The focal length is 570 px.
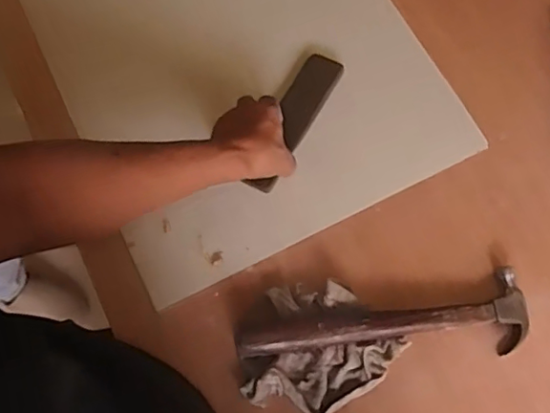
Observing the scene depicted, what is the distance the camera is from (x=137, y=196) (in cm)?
48.7

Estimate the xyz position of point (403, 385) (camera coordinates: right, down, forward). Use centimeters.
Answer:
(14.3, 19.9, 62.8)

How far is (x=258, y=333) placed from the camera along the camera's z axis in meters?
0.612

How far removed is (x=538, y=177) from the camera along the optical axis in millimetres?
702

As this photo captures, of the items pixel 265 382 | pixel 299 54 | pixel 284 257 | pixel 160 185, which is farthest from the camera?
pixel 299 54

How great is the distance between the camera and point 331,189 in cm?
70.8

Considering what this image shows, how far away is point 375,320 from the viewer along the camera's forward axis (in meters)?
0.621

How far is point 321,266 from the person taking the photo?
2.205ft

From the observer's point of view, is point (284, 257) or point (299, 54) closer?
point (284, 257)

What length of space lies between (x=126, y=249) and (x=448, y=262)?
0.378 meters

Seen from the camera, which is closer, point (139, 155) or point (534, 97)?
point (139, 155)

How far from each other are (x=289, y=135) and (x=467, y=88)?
255 mm

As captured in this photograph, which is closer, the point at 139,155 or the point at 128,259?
the point at 139,155

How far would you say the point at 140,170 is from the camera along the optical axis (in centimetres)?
49.1

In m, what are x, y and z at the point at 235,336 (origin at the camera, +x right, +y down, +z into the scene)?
(-0.043, 0.140, 0.616)

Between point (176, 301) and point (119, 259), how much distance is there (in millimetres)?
80

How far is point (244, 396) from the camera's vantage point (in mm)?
604

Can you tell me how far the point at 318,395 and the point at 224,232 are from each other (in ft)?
0.701

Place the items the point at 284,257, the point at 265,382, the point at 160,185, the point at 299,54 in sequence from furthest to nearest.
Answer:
the point at 299,54 > the point at 284,257 > the point at 265,382 > the point at 160,185

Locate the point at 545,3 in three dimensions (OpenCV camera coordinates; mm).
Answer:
(370, -277, 767)

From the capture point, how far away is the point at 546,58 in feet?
2.435

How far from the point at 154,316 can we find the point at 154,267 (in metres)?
0.057

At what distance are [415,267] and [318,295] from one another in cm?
12.7
